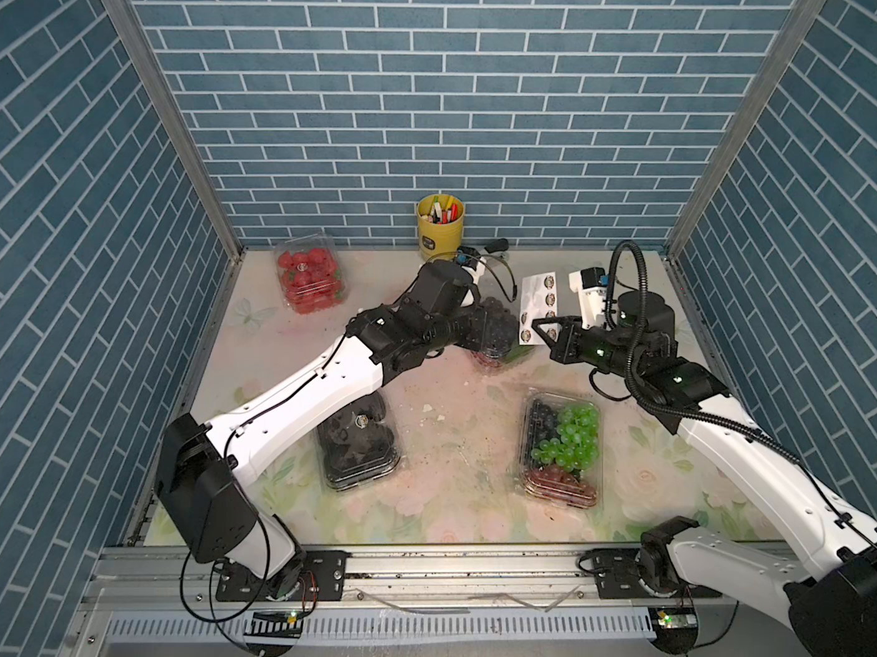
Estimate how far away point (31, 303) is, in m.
0.64
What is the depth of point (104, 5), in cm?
78.6
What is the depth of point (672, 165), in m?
1.08
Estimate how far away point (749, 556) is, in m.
0.55
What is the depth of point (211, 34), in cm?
85.4
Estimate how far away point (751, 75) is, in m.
0.92
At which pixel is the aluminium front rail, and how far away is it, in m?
(541, 572), 0.768 m
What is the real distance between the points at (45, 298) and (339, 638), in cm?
66.7
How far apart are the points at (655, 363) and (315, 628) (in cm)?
64.9
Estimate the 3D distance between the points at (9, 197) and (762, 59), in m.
1.27
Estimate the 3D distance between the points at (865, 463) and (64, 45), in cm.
138.9
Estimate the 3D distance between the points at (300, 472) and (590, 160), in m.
0.91
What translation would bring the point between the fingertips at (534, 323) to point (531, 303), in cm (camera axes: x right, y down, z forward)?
-0.4, -3.4, 0.8
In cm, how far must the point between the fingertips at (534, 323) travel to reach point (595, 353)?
13.5
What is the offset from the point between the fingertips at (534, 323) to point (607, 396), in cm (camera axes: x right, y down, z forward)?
7.8, 9.5, -12.1
